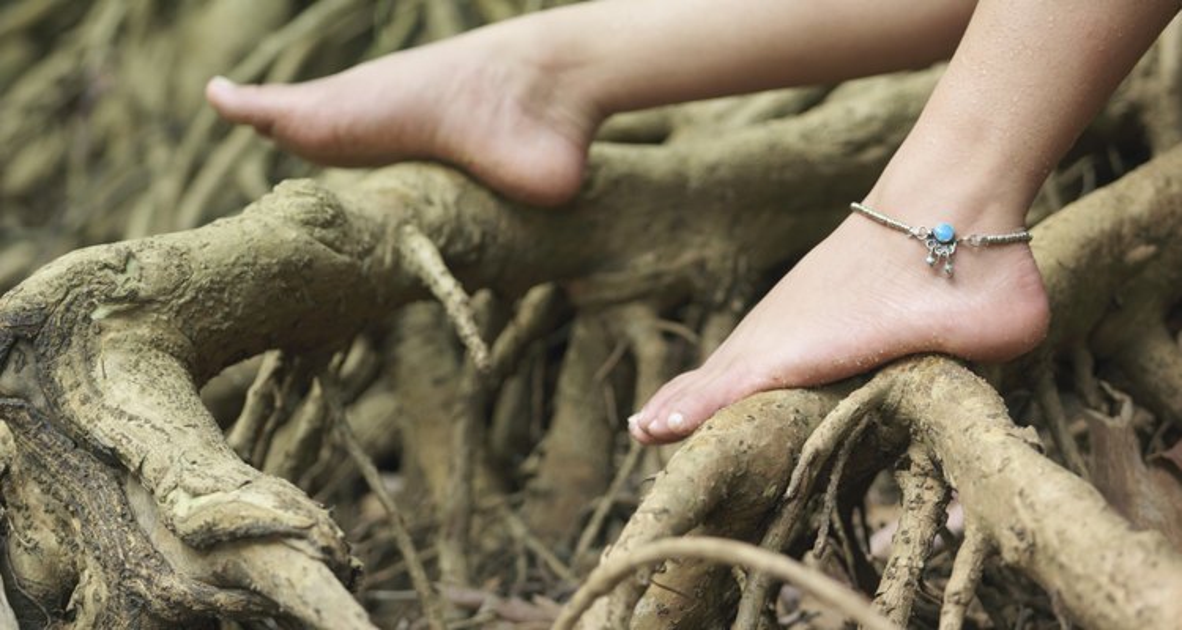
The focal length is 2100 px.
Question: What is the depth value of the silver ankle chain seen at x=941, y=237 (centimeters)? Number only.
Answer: 106.5

